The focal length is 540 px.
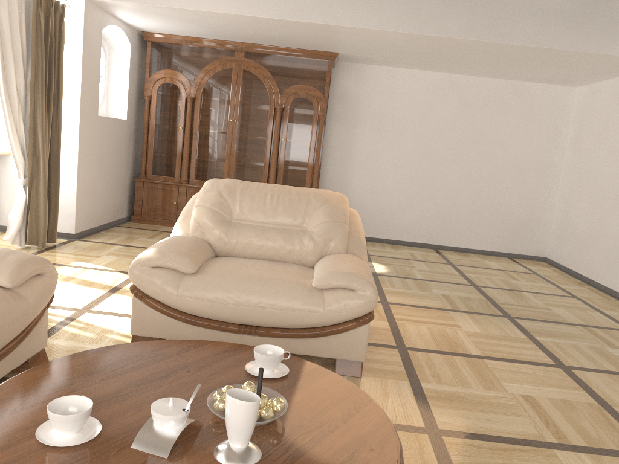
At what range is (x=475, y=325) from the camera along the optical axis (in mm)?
3968

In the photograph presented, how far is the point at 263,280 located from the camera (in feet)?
9.13

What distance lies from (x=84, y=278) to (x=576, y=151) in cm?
585

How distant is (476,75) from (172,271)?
214 inches

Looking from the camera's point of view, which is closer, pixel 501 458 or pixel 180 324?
pixel 501 458

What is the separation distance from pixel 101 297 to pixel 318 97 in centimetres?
381

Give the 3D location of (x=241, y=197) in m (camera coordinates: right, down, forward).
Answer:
(-0.42, -0.21, 3.34)

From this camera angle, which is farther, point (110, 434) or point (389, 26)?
point (389, 26)

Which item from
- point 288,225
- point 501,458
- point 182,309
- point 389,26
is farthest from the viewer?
point 389,26

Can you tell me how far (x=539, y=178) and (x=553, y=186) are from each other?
22 centimetres

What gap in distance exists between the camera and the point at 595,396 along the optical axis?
2.91 metres

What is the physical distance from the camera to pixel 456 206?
7.16 m

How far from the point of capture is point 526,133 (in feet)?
22.9

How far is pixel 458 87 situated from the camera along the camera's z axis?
22.7ft

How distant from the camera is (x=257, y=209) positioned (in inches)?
130

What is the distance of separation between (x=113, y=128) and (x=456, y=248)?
4.57 metres

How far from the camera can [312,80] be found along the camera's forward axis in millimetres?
6437

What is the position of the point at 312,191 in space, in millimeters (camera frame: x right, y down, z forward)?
(17, -261, 3435)

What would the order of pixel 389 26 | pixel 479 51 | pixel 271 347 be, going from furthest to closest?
pixel 479 51 > pixel 389 26 > pixel 271 347

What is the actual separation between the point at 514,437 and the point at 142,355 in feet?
5.38

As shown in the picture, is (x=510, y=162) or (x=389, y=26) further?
(x=510, y=162)

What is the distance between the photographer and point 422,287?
196 inches

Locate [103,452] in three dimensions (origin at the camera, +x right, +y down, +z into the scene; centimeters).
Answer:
(-49, 52, 127)
